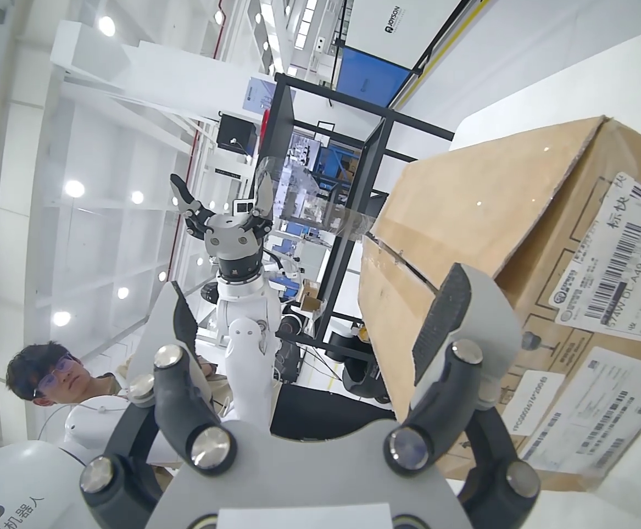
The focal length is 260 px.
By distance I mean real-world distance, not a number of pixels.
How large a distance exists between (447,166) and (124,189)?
16.764 ft

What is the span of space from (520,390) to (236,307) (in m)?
0.361

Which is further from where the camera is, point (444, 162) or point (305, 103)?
point (305, 103)

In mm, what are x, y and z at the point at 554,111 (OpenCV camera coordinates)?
(325, -211, 332)

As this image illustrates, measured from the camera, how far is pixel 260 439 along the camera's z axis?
0.192 feet

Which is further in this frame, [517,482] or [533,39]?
[533,39]

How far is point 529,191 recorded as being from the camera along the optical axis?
14.3 centimetres

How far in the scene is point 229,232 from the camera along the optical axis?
35.6 cm

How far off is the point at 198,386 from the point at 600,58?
1.666 feet

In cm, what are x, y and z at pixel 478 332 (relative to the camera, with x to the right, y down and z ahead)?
(4.6, 2.0, 7.6)

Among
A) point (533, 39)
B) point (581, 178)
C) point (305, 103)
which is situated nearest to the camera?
point (581, 178)

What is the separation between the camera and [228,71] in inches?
119.27

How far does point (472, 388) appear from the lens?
6.7 cm

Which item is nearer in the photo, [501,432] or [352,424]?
[501,432]

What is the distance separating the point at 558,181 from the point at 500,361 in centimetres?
11.0

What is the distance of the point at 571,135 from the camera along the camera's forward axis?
0.126 m

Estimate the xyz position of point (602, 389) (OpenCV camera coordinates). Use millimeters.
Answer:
(190, 85, 164)

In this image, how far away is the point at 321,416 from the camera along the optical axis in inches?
32.47

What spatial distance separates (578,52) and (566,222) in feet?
4.443

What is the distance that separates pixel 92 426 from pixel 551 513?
0.626 metres

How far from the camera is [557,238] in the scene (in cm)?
13.2

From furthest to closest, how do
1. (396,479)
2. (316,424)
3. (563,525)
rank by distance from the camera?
(316,424)
(563,525)
(396,479)

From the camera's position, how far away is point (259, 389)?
1.482ft
